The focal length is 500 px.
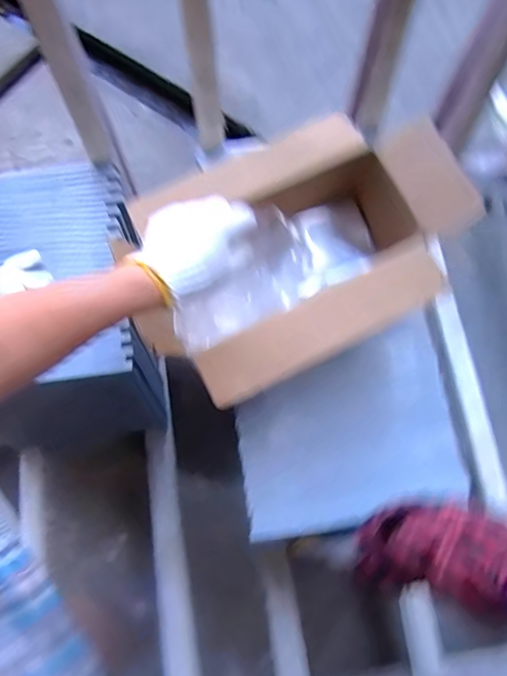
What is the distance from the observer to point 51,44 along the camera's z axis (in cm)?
65.0

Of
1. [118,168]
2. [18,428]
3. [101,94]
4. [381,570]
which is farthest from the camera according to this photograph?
[101,94]

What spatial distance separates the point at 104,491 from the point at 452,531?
2.666ft

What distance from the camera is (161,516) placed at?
106.6 centimetres

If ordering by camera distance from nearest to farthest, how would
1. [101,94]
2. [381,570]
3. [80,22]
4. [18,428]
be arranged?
1. [381,570]
2. [18,428]
3. [101,94]
4. [80,22]

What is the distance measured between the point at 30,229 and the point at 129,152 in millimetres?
665

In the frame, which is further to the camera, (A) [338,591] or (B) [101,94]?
(B) [101,94]

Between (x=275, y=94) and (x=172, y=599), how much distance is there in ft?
4.960

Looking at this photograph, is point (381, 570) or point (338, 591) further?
point (338, 591)

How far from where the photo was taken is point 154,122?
4.555 ft

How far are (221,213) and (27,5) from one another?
1.244 ft

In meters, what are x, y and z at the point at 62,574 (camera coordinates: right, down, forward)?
(-0.410, 0.508, 1.068)

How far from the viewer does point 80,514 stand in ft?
3.562

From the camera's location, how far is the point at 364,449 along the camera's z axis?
2.343 feet

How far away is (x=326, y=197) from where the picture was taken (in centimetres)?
75.0

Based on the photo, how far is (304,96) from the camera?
66.05 inches

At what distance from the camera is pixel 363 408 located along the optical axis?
28.68 inches

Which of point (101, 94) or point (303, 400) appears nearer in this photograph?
point (303, 400)

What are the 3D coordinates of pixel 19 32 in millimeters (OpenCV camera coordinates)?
(-699, -911, 1481)

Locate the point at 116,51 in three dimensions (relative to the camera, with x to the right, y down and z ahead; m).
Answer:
(-0.454, -0.952, 1.648)

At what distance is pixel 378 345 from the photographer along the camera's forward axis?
29.28 inches

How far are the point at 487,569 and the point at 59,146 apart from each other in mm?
1405

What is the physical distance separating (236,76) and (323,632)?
1.568 metres
